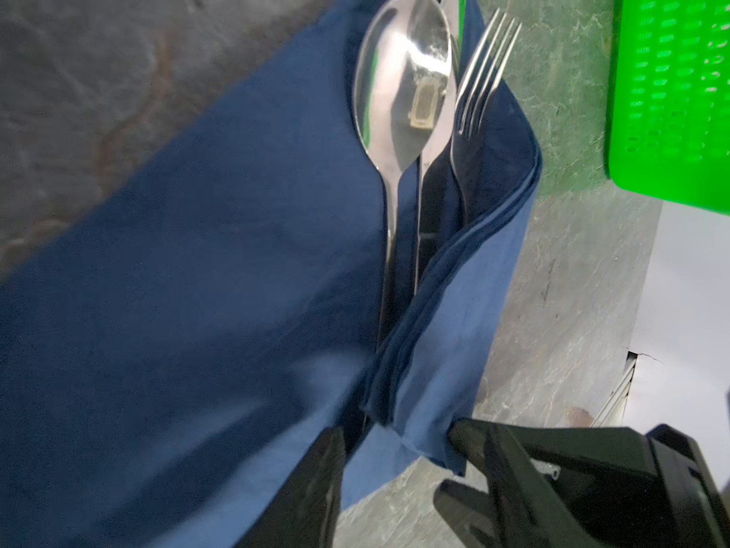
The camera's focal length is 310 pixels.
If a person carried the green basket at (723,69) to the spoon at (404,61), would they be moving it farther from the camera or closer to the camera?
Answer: Closer.
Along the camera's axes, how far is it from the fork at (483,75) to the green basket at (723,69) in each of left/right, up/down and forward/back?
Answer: Right by 5.7 in; up by 1.2 in; forward by 1.7 in.
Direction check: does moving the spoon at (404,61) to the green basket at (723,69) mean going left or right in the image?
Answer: Right.
